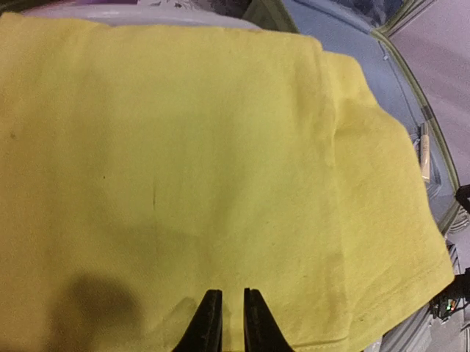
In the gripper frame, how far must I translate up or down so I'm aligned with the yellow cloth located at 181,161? It's 3.5 centimeters up.
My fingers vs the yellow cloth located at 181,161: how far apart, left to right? Estimate: 2.8 centimeters to the left.
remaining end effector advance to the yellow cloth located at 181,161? Roughly 6.0 centimeters ahead of the tips.
